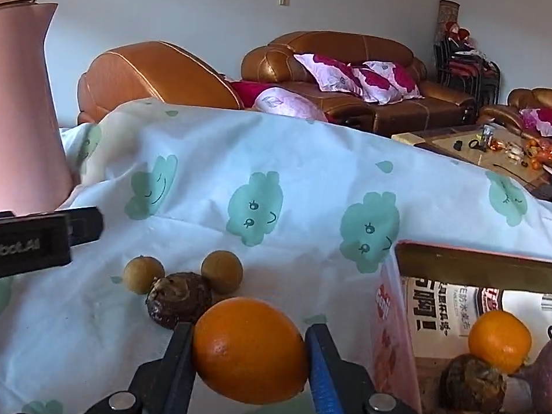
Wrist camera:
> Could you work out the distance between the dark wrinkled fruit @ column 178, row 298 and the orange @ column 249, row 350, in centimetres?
10.0
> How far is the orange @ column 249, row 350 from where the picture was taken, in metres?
0.101
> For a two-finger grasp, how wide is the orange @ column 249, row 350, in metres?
0.035
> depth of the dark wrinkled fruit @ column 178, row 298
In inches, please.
7.6
